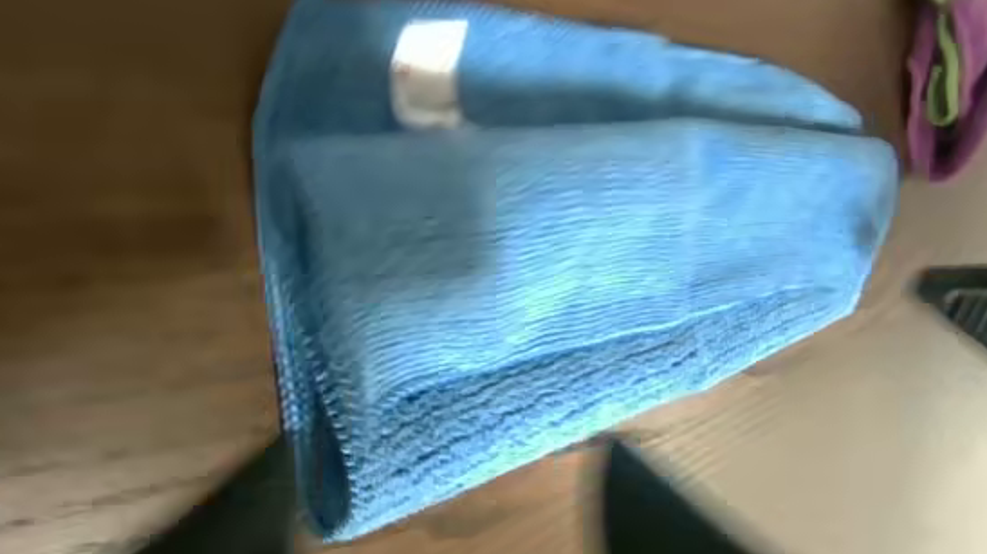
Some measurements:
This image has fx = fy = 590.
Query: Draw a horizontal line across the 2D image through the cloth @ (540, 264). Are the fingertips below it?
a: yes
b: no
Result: a: yes
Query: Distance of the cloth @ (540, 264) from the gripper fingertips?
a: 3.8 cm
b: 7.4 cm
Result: b: 7.4 cm
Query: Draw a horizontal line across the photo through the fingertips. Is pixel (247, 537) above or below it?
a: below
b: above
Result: a: below
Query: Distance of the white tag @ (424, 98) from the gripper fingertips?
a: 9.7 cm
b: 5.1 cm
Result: a: 9.7 cm
